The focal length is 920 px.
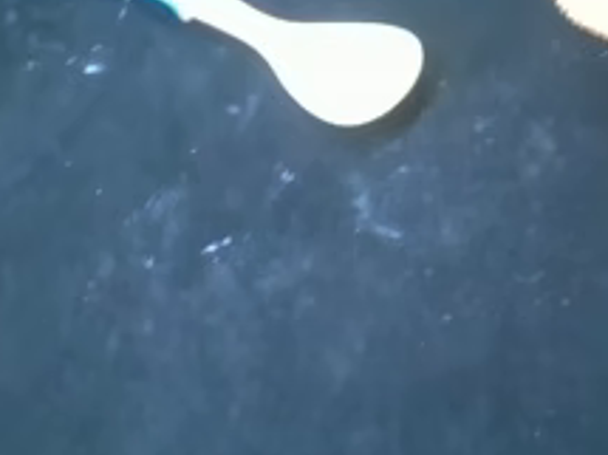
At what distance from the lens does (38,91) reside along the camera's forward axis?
378 mm

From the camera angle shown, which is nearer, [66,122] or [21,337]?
[21,337]

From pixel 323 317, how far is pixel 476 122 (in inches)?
3.44

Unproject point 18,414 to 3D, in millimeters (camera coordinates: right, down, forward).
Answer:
(-103, 67, 320)

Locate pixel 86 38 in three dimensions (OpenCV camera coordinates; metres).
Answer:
(-0.092, -0.079, 0.385)

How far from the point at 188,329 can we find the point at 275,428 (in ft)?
0.159

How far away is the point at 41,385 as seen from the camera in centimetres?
32.3

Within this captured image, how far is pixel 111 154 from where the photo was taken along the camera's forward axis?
358 mm

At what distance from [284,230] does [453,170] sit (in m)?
0.062

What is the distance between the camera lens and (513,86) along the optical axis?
333 mm

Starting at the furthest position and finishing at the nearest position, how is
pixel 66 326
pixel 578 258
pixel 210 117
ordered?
pixel 210 117, pixel 66 326, pixel 578 258

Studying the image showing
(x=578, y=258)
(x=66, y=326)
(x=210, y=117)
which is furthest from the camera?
(x=210, y=117)

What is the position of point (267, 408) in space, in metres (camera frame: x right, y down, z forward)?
(-0.013, 0.060, 0.303)

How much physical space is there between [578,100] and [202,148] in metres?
0.134

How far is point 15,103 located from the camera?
0.379 m

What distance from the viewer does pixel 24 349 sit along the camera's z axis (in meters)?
0.330

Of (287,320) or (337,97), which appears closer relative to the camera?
(287,320)

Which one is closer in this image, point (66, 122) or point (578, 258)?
point (578, 258)

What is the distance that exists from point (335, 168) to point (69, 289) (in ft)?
0.354

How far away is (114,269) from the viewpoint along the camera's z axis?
336 millimetres

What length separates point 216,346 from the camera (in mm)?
316

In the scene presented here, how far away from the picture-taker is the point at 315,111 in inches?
13.42

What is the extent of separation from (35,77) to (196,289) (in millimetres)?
126
